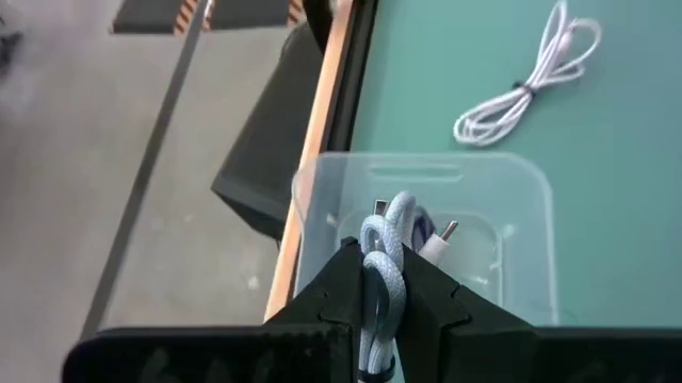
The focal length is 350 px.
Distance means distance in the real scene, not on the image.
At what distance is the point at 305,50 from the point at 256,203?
0.368 m

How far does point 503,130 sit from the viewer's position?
10.29 inches

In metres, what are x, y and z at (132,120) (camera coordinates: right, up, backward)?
(-0.957, 0.336, -1.549)

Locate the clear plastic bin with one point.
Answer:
(512,214)

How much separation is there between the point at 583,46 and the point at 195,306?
1.276 metres

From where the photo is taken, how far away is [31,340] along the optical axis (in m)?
1.319

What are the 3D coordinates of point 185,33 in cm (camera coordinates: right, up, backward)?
(-75.4, 77.0, -163.1)

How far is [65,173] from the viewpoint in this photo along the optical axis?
155.4 centimetres

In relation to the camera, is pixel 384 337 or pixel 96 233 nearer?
pixel 384 337

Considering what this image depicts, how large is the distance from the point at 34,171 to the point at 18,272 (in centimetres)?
47.6

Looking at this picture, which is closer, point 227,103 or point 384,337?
point 384,337

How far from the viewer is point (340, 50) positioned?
31.2 cm

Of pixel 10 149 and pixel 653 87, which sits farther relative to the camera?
pixel 10 149

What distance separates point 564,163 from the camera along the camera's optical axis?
247 mm

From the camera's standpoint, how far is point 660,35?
25.7 centimetres

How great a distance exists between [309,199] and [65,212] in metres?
1.700

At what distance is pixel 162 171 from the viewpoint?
141.6 centimetres

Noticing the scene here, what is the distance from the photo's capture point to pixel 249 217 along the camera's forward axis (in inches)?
30.03
